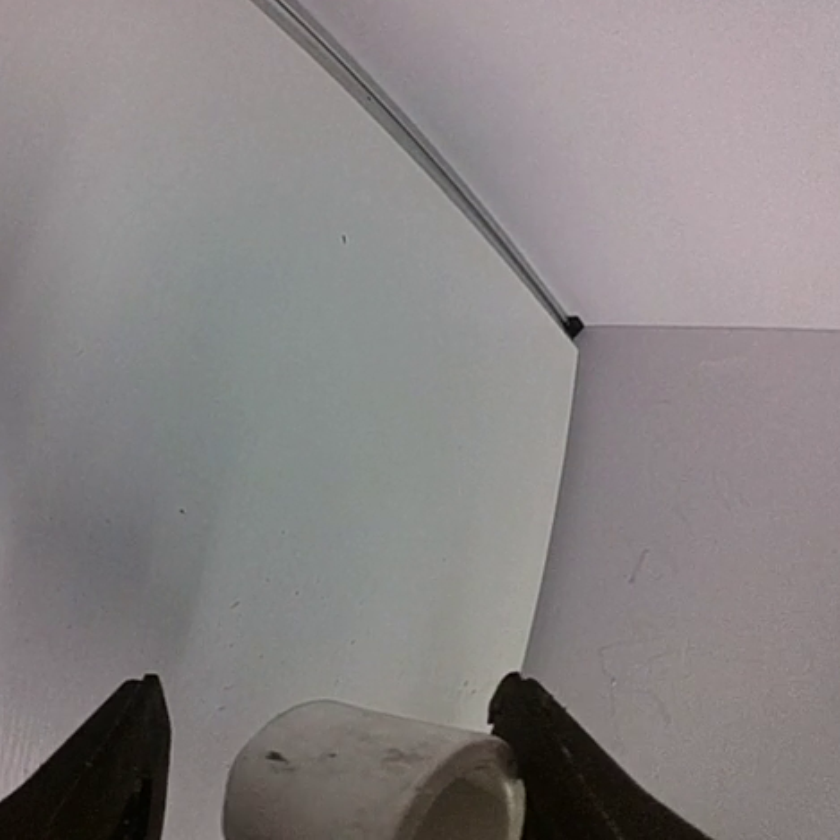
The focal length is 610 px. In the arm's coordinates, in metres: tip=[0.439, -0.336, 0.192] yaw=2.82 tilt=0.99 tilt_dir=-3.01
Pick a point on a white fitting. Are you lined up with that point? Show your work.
White fitting: at (337, 769)
Going straight down, the gripper lands at: (337, 708)
Offset right in the image ≈ -0.014 m
Offset up in the image ≈ 0.000 m
Image right, in the arm's axes = (cos(yaw), sin(yaw)) = (cos(2.82), sin(2.82)) = (-0.949, 0.316)
Image up, in the arm's axes = (-sin(yaw), cos(yaw)) = (-0.316, -0.949)
Move = offset right × image right + offset up × image up = -0.014 × (-0.949, 0.316) + 0.000 × (-0.316, -0.949) = (0.013, -0.004) m
Target = tip + move = (0.439, -0.336) + (0.013, -0.004) = (0.452, -0.340) m
Length of the move = √(0.013² + (-0.004)²) = 0.014 m
Lined up (within 0.02 m)? 0.014 < 0.02, so yes
